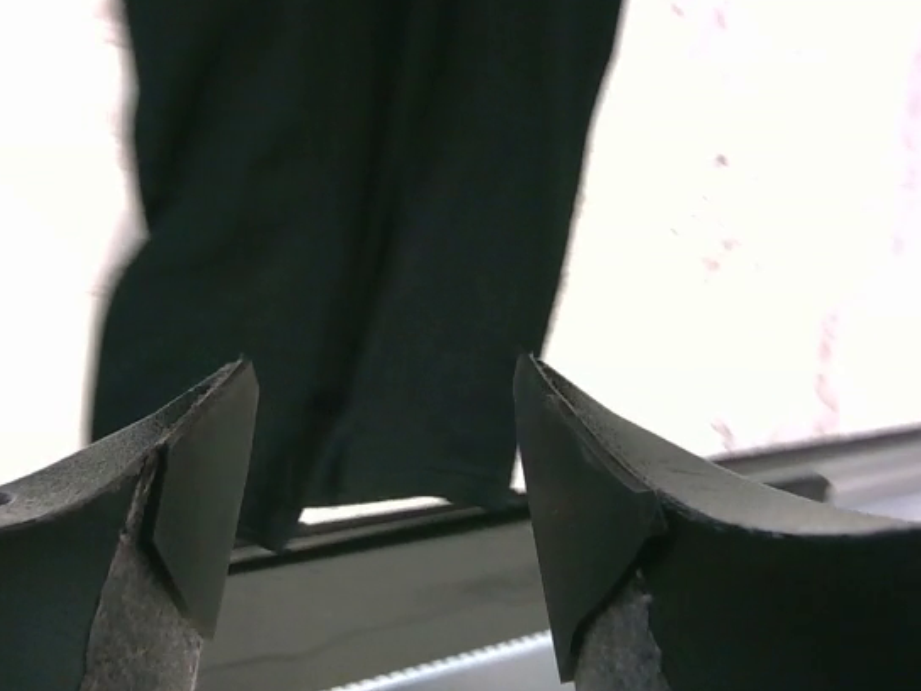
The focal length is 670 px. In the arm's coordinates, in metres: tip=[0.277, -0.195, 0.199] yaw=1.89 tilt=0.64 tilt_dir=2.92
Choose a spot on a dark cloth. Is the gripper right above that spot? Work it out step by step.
Dark cloth: at (369, 63)
Going straight down, the gripper lands at: (246, 213)
Gap right in the picture ≈ 0.060 m
Gap up in the picture ≈ 0.066 m
Picture right, in the arm's axes = (cos(yaw), sin(yaw)) = (cos(1.89), sin(1.89)) = (-0.314, 0.949)
Picture up, in the arm's axes = (-sin(yaw), cos(yaw)) = (-0.949, -0.314)
Move = gap right * picture right + gap up * picture up = 0.060 * (-0.314, 0.949) + 0.066 * (-0.949, -0.314) = (-0.081, 0.036) m
Target = tip + move = (0.277, -0.195) + (-0.081, 0.036) = (0.196, -0.159) m
Length of the move = sqrt((-0.081)^2 + 0.036^2) = 0.089 m
Lined up (within 0.02 m)? 0.089 >= 0.02, so no
